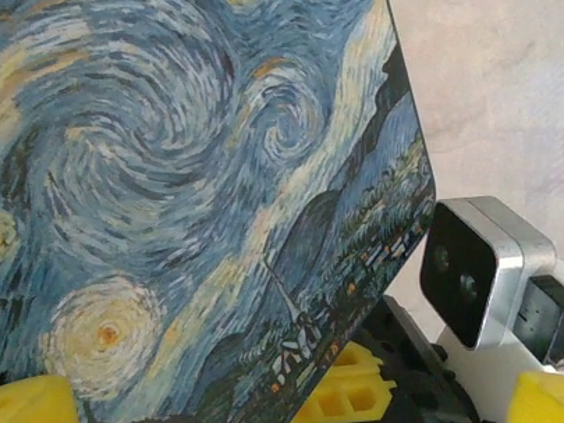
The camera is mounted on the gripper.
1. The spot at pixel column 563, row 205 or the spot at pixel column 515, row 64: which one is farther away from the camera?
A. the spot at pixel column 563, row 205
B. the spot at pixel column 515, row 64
A
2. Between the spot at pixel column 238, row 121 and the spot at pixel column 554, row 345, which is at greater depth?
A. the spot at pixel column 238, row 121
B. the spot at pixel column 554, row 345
B
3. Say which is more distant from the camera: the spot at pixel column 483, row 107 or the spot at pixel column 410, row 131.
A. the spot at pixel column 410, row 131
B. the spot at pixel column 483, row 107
B
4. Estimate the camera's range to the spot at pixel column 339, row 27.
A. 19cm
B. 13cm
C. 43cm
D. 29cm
B
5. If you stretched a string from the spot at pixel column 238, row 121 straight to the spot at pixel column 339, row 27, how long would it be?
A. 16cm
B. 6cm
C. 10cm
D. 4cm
D
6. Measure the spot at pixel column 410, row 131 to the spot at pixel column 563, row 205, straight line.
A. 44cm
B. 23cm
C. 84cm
A
